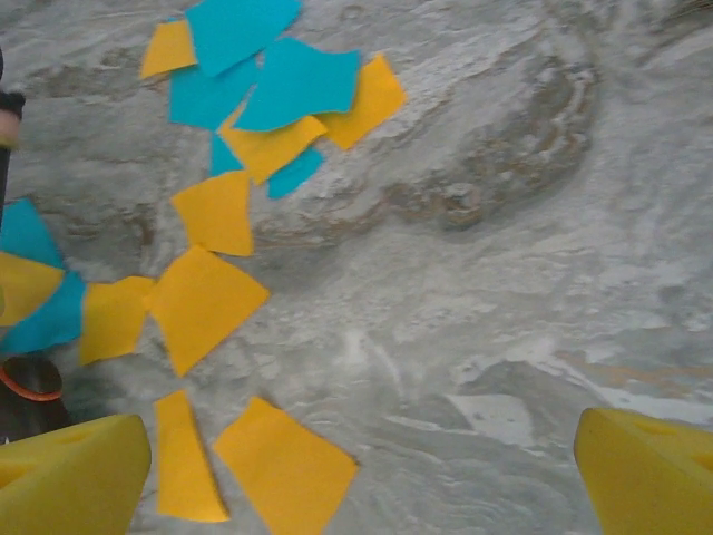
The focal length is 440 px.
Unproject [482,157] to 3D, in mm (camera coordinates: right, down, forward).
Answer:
(61, -54, 213)

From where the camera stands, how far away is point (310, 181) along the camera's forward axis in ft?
0.777

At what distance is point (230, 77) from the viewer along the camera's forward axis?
0.269 meters

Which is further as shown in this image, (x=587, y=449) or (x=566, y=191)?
(x=566, y=191)

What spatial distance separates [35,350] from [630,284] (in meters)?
0.322

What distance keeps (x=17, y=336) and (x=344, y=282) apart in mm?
213

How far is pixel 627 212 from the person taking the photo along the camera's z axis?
0.618 feet

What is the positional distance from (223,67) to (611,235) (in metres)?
0.237

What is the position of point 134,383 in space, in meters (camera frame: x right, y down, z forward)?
(-0.123, 0.064, 0.237)

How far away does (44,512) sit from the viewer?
64 mm

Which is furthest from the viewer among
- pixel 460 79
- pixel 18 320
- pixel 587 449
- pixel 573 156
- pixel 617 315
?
pixel 18 320

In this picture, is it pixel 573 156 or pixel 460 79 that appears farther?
pixel 460 79

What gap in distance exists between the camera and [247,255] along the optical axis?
23.7 cm

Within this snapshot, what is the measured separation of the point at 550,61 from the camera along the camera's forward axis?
21.5 centimetres

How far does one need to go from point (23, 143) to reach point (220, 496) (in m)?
0.285

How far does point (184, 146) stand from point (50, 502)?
0.782 feet

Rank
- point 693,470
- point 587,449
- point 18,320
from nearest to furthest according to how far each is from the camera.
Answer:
1. point 693,470
2. point 587,449
3. point 18,320

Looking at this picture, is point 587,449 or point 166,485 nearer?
point 587,449

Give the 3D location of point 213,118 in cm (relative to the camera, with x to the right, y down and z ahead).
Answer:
(-8.9, -9.1, 26.5)

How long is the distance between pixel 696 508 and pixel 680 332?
0.135 meters

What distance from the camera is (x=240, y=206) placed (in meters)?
0.245

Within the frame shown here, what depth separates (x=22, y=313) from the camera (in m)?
0.270

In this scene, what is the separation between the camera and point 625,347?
0.177 meters
